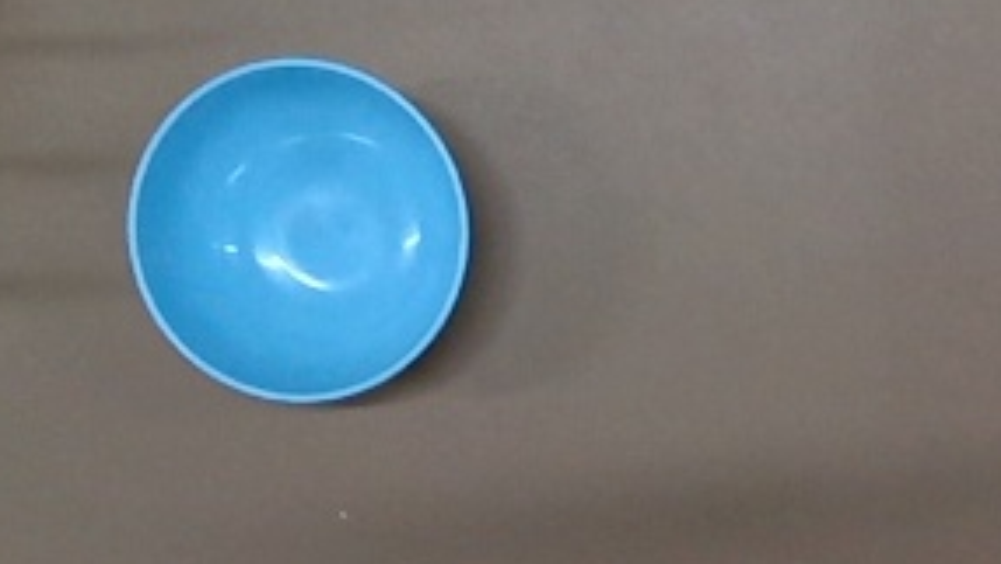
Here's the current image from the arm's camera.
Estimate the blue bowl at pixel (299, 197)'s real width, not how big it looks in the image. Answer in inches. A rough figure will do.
5 in.
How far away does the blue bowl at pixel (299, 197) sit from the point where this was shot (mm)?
564 mm.
